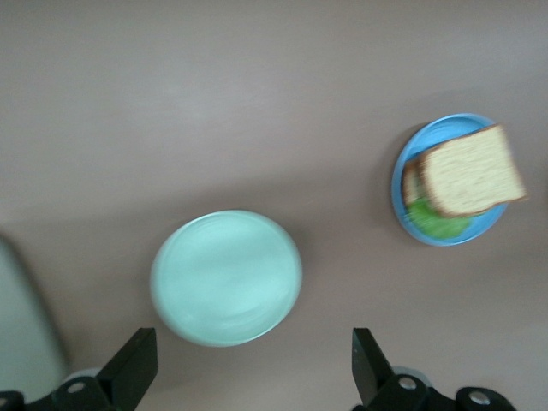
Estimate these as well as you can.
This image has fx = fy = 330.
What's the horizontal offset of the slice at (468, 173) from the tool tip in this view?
Around 26.7 centimetres right.

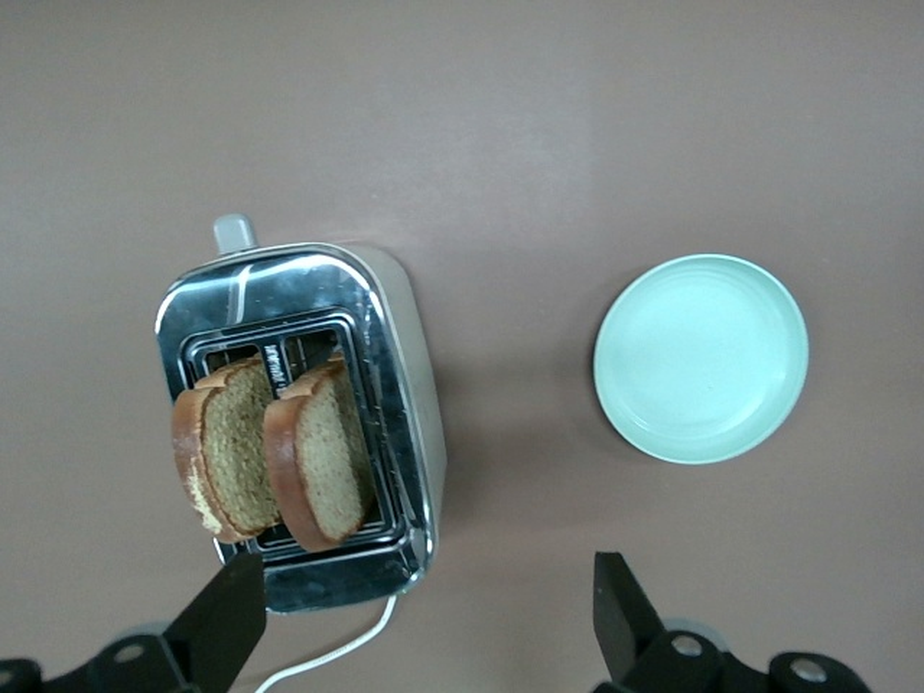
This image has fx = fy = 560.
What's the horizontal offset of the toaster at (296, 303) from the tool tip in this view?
Around 9.5 centimetres left.

